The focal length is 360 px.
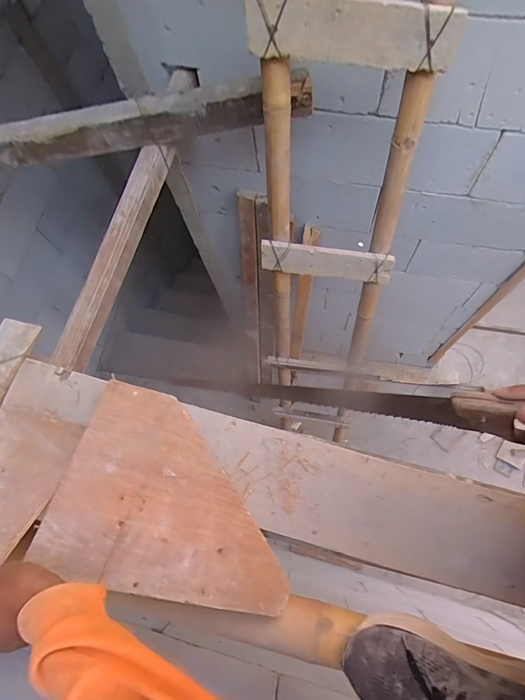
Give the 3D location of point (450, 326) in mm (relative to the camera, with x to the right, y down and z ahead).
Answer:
(934, -98, 1746)

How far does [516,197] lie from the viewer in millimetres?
1025

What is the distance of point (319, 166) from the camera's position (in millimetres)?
1089

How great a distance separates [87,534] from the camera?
1.393 ft

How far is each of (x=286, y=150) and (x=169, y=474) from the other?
66.7 cm

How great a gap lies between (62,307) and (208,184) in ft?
4.276

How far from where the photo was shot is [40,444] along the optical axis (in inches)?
19.95

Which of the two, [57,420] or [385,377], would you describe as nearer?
[57,420]

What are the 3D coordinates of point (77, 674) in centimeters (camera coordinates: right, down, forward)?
(-12.9, 23.0, 24.0)

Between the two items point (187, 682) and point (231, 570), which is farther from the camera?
point (231, 570)

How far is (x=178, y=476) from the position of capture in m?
0.480

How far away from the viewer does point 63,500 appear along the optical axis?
0.445 metres

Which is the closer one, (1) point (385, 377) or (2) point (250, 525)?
(2) point (250, 525)

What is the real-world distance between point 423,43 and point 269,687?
1.099 metres

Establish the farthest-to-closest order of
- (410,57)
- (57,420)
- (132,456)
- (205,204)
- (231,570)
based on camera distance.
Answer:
(205,204)
(410,57)
(57,420)
(132,456)
(231,570)

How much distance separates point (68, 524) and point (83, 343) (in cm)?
38.4

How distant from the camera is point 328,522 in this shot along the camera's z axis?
0.464 m

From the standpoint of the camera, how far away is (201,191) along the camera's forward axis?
1309 millimetres

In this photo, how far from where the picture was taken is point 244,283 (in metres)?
1.525

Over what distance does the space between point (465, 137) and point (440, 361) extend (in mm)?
1527

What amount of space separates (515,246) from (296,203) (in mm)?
731

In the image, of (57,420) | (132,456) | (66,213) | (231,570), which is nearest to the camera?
(231,570)

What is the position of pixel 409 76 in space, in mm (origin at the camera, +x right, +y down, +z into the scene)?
(253, -448, 656)
